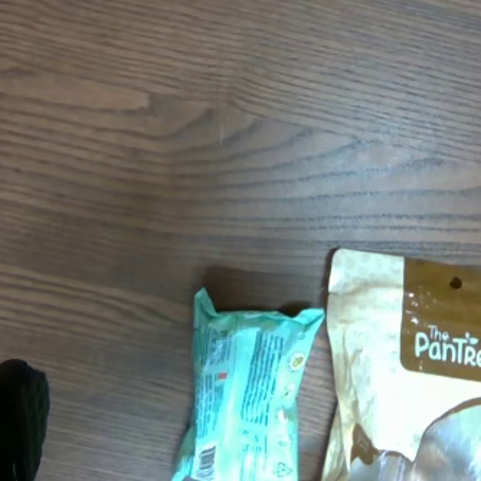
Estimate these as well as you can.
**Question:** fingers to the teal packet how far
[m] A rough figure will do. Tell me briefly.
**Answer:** About 0.18 meters from the teal packet.

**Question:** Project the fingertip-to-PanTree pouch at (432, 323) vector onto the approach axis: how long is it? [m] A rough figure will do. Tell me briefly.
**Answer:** Roughly 0.15 meters ahead of the tips.

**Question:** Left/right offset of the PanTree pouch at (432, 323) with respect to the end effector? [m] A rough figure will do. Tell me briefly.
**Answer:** Best guess: 0.10 meters to the right.

